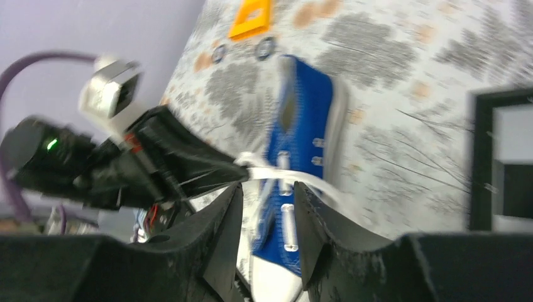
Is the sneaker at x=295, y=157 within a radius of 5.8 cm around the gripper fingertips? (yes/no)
no
